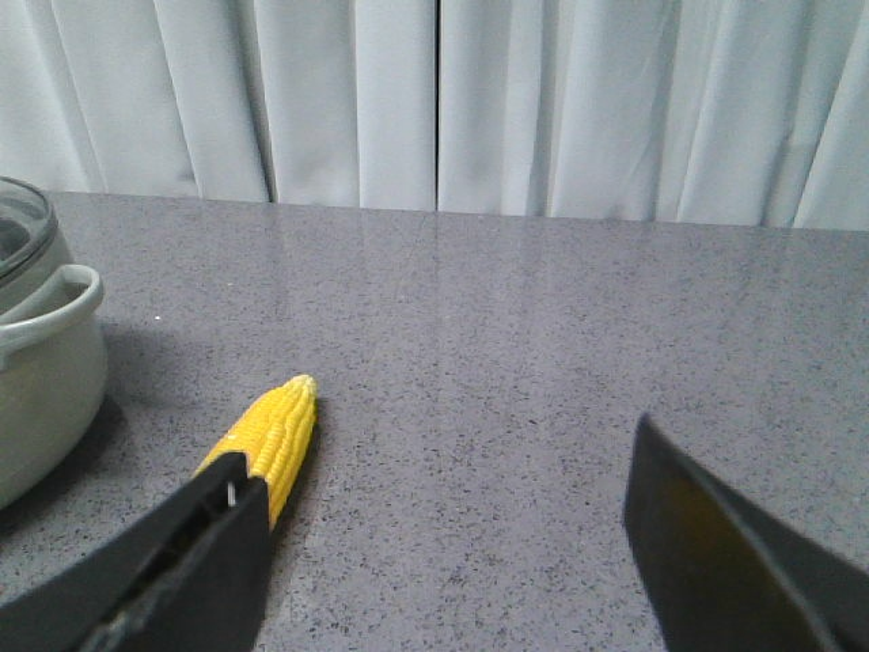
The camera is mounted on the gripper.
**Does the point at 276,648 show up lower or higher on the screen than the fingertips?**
lower

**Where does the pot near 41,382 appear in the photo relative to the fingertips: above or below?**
above

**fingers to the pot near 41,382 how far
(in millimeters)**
327

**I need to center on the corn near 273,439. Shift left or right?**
left

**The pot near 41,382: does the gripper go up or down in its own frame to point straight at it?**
down

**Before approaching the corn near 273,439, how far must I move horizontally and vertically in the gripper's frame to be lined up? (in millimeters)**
93 to the left / 130 down

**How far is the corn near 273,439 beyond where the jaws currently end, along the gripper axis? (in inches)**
9.0

